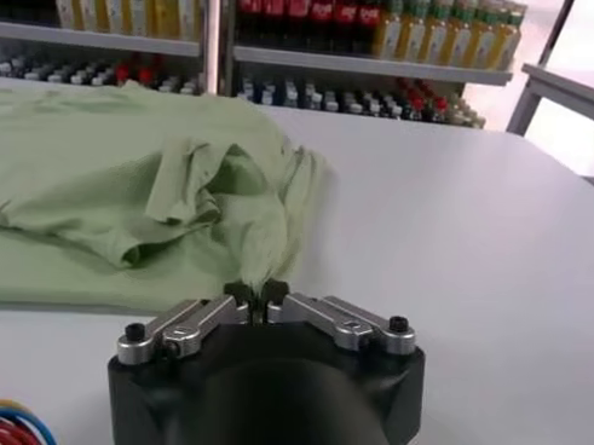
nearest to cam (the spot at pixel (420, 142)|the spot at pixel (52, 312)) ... The spot at pixel (52, 312)
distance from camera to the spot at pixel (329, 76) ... 1.47 m
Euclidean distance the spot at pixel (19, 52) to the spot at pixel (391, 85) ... 1.33 m
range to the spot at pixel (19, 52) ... 1.31 m
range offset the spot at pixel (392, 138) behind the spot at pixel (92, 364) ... 0.29 m
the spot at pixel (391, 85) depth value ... 1.48 m
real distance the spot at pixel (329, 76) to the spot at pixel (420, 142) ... 1.09 m
